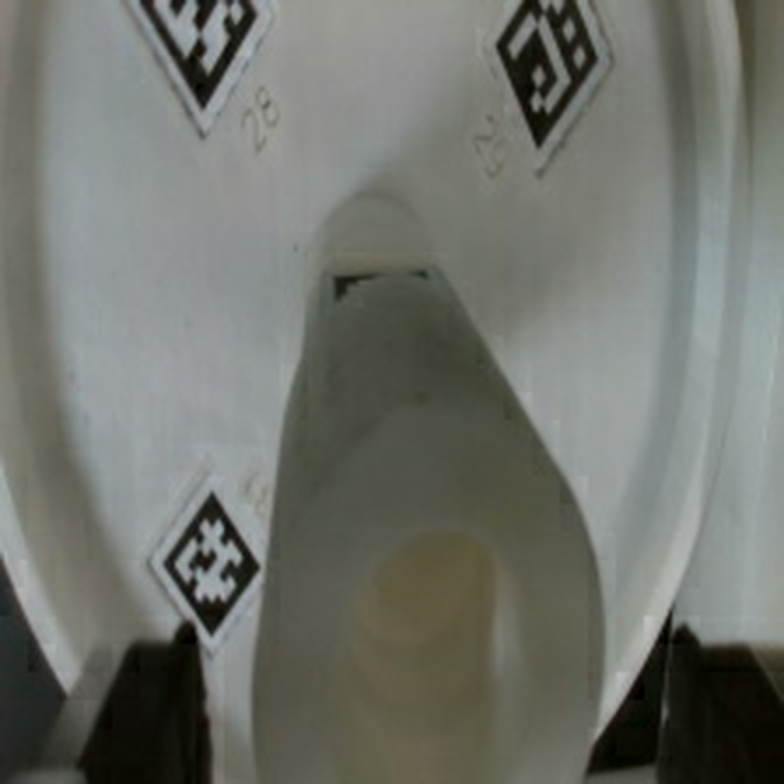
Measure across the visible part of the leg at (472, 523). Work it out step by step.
Actual span ~ 3.7 cm
Endpoints: (274, 523), (582, 523)
Span in the image = 582 - 274 = 308 px
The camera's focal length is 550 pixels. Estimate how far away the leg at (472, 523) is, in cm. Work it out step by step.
Depth = focal length * actual span / span in the image = 550 * 3.7 / 308 = 6.6 cm
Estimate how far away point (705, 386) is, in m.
0.163
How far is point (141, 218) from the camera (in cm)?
14.7
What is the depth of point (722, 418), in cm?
16.2
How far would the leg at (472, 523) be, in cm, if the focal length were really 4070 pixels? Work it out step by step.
Depth = focal length * actual span / span in the image = 4070 * 3.7 / 308 = 48.9 cm
